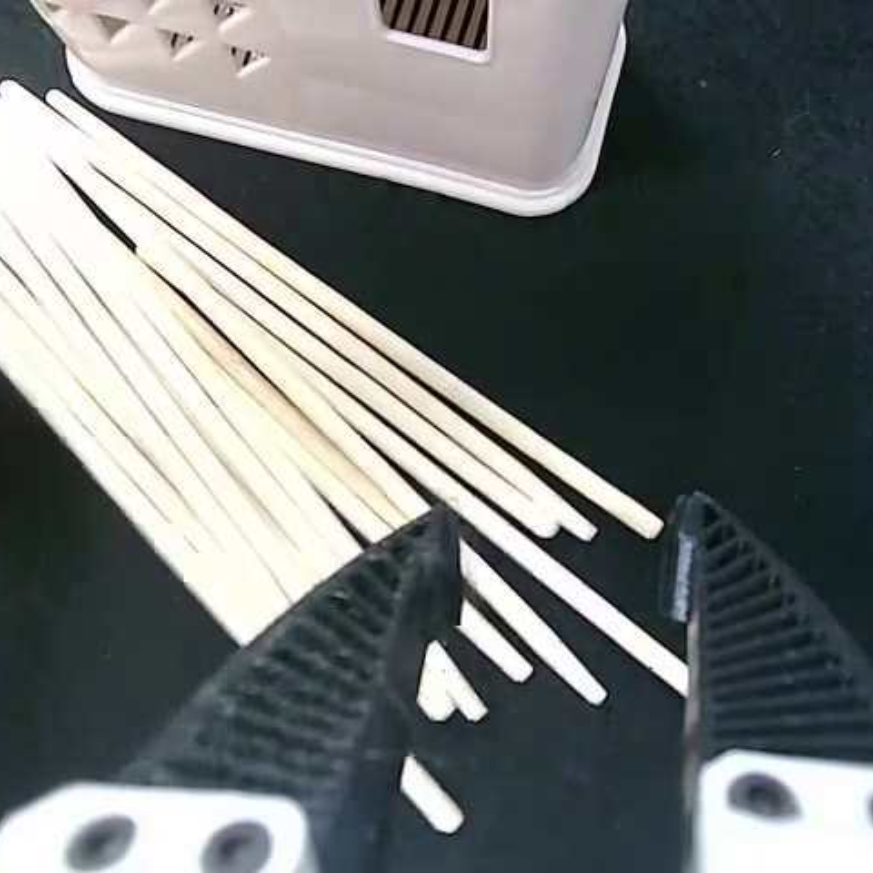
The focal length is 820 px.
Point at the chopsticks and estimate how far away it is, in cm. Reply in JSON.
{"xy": [224, 401], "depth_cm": 20.0}
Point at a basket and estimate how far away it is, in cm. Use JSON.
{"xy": [351, 80], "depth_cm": 18.2}
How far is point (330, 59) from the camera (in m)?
0.175
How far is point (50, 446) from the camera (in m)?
0.199
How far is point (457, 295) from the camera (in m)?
0.211
